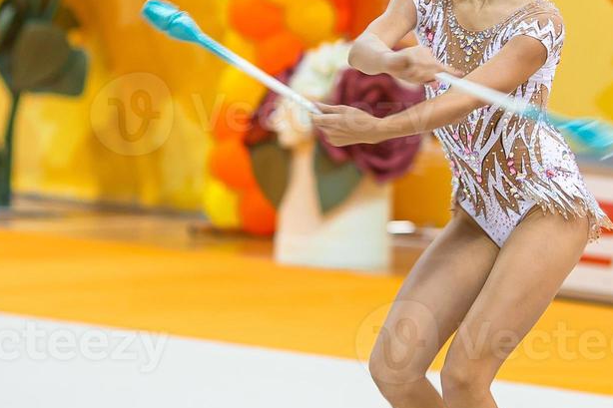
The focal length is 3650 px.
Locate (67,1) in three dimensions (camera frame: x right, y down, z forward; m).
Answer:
(-1.12, -0.95, 17.18)

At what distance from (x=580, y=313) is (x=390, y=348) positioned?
6044mm

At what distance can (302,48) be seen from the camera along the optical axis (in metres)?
14.4

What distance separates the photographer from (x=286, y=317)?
1143 centimetres

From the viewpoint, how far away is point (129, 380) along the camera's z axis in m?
9.44

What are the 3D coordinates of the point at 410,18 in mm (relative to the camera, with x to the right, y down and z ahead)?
(175, -312, 6131)

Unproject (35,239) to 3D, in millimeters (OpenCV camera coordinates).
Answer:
(-1083, 143, 14675)

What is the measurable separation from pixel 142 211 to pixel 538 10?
10956 millimetres

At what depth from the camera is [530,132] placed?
6.04 meters

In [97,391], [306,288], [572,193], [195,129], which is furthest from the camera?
[195,129]

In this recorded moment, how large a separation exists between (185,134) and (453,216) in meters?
10.5

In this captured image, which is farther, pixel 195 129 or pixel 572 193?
pixel 195 129

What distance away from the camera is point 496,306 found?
227 inches

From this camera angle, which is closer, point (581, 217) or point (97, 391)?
point (581, 217)

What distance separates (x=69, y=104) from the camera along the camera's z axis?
57.3 feet

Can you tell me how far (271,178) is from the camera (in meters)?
14.3

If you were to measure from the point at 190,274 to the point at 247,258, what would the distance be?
881 millimetres

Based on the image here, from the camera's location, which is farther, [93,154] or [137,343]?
[93,154]

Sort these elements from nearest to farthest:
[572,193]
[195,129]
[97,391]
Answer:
[572,193]
[97,391]
[195,129]

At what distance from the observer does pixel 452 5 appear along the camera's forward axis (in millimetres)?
6104

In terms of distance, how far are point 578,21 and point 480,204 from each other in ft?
26.4

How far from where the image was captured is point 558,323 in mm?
11468

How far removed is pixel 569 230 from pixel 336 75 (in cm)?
721
